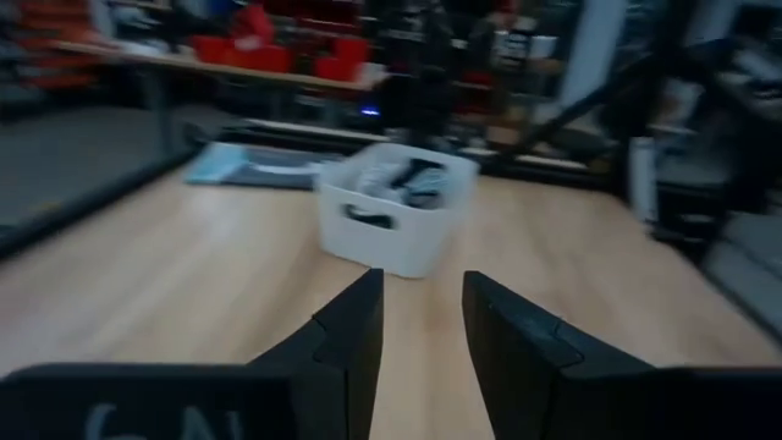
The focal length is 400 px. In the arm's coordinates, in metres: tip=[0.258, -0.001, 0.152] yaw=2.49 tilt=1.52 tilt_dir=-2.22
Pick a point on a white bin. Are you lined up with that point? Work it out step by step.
White bin: pixel (400, 249)
Going straight down, the gripper lands: below the image
Offset right in the image ~ 0.008 m
Offset up in the image ~ 0.256 m
Image right, in the arm's axes = (cos(yaw), sin(yaw)) = (cos(2.49), sin(2.49)) = (-0.795, 0.606)
Image up, in the arm's axes = (-sin(yaw), cos(yaw)) = (-0.606, -0.795)
Move = offset right * image right + offset up * image up = 0.008 * (-0.795, 0.606) + 0.256 * (-0.606, -0.795) = (-0.161, -0.199) m
Target = tip + move = (0.258, -0.001) + (-0.161, -0.199) = (0.097, -0.200) m
Length of the move = sqrt((-0.161)**2 + (-0.199)**2) = 0.256 m
Lined up (within 0.02 m)? 0.256 >= 0.02, so no
